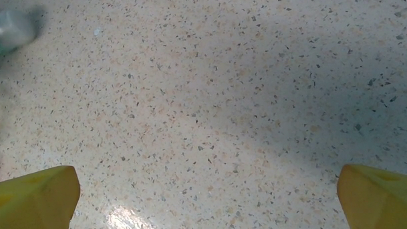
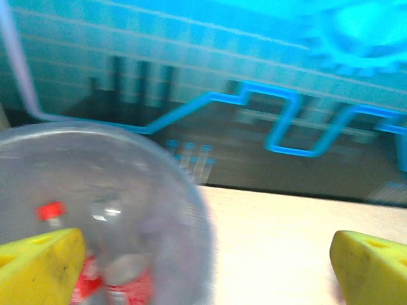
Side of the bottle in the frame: left.
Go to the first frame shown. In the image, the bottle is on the left.
